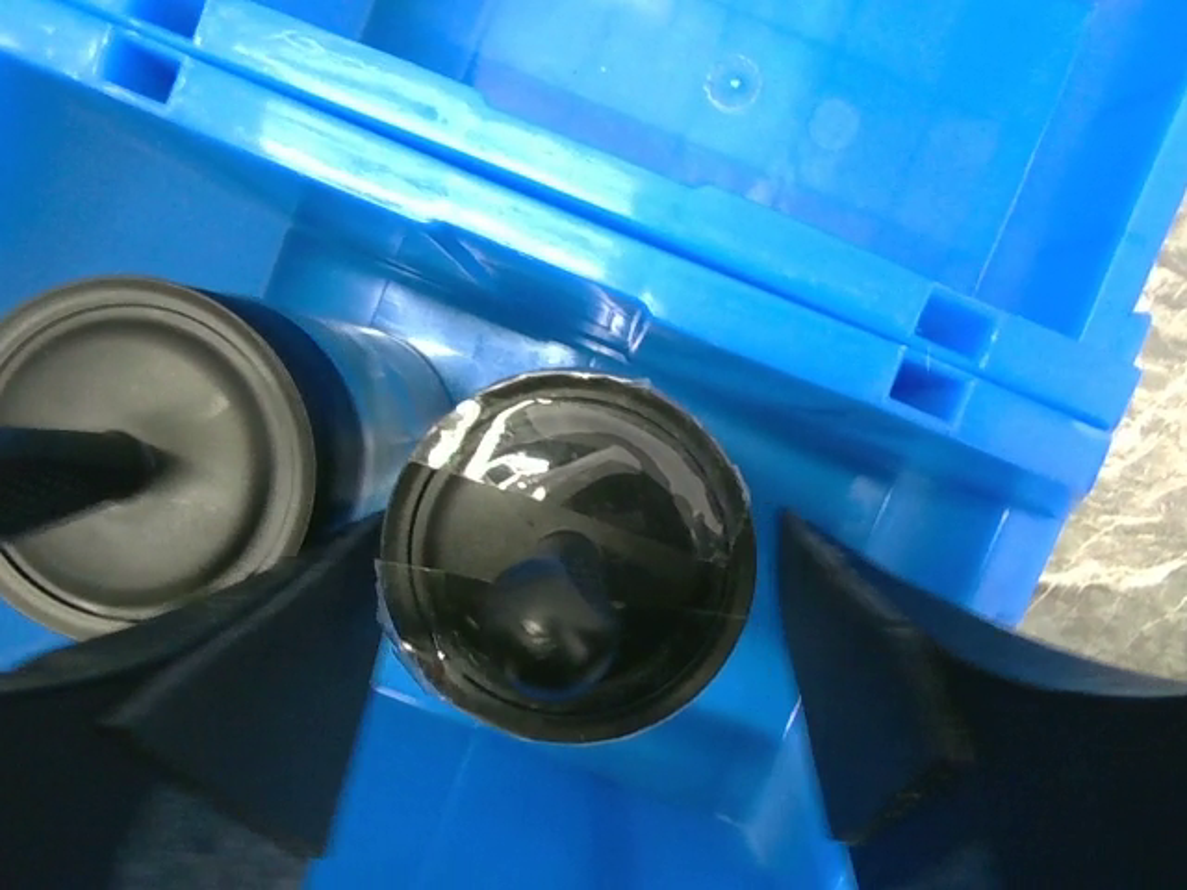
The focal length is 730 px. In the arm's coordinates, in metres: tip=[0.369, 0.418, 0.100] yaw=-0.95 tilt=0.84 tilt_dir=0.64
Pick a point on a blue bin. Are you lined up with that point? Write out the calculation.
Blue bin: pixel (501, 254)
Spot straight below the gripper: (582, 532)
Offset right in the image ≈ -0.011 m
Offset up in the image ≈ 0.051 m
Image right, in the arm's axes = (cos(yaw), sin(yaw)) = (cos(-0.95), sin(-0.95)) = (0.582, -0.813)
Image up, in the arm's axes = (-sin(yaw), cos(yaw)) = (0.813, 0.582)
Move = offset right × image right + offset up × image up = -0.011 × (0.582, -0.813) + 0.051 × (0.813, 0.582) = (0.035, 0.039) m
New position = tip + move = (0.369, 0.418) + (0.035, 0.039) = (0.404, 0.457) m
Distance to move = √(0.035² + 0.039²) = 0.052 m
Lined up (within 0.02 m)? 0.052 ≥ 0.02, so no
